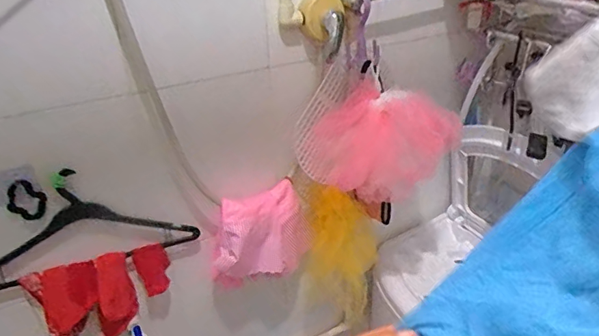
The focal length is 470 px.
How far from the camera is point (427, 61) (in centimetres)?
111.6

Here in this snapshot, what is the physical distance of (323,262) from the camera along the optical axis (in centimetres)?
102.2

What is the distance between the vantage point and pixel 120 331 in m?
0.966

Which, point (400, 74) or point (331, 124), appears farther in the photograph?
point (400, 74)

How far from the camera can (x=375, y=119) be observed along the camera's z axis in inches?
34.03

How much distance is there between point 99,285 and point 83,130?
29.3 centimetres

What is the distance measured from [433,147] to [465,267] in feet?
1.766

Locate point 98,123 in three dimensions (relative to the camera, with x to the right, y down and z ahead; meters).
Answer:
(-0.354, -0.077, 0.829)

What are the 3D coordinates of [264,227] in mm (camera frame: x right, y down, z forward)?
(-70, 121, 950)

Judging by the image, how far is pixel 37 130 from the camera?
0.776 m

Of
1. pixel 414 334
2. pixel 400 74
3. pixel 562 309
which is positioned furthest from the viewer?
pixel 400 74

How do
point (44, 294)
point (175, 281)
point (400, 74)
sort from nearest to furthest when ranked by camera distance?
point (44, 294)
point (175, 281)
point (400, 74)

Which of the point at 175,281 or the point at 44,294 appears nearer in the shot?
the point at 44,294

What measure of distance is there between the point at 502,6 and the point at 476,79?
0.171 m

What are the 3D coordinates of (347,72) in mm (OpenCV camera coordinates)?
(96, -190, 934)

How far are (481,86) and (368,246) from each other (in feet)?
1.552

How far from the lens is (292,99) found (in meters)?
1.013

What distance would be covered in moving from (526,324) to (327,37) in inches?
27.02

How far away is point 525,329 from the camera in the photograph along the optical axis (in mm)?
322

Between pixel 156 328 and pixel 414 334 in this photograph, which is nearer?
pixel 414 334

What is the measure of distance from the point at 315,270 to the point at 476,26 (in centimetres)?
65.7

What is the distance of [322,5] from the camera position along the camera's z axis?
86.6cm

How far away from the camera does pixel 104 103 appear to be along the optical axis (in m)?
0.797
